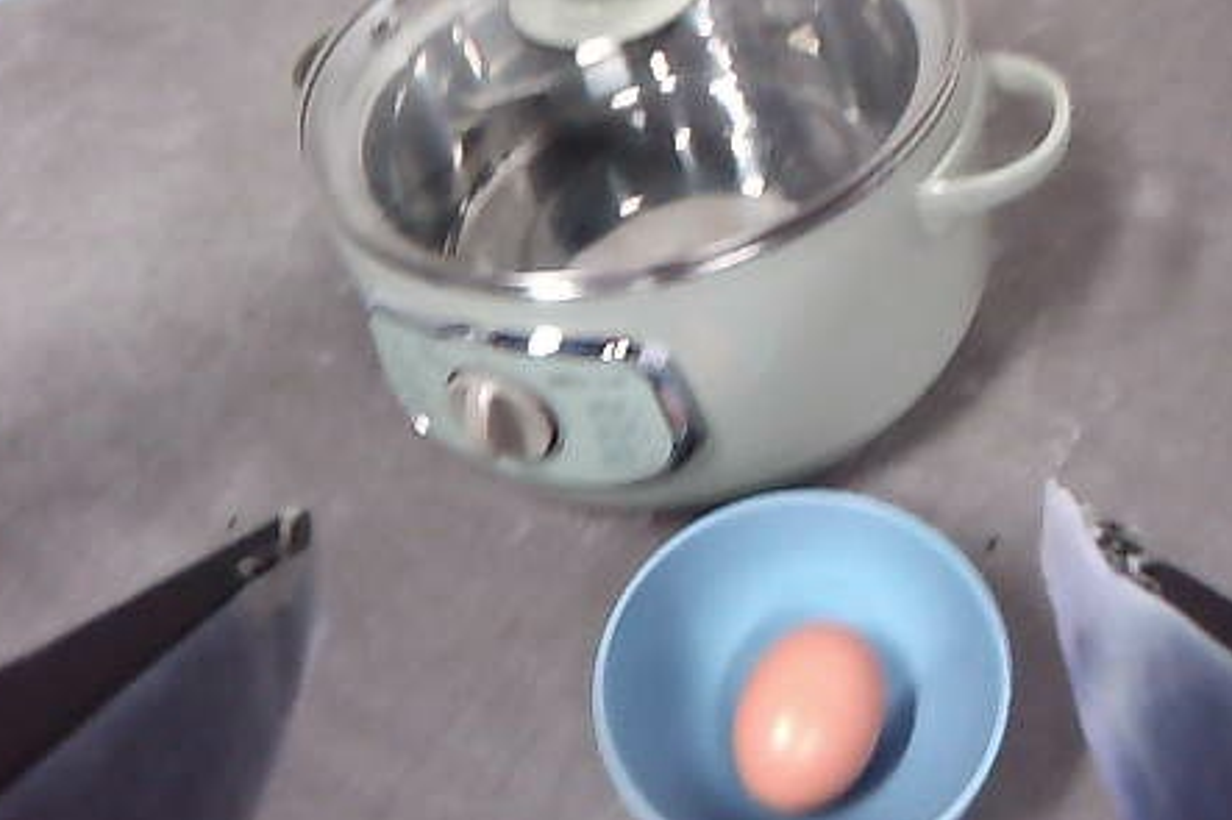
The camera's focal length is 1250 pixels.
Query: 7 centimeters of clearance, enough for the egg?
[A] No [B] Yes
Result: [B] Yes
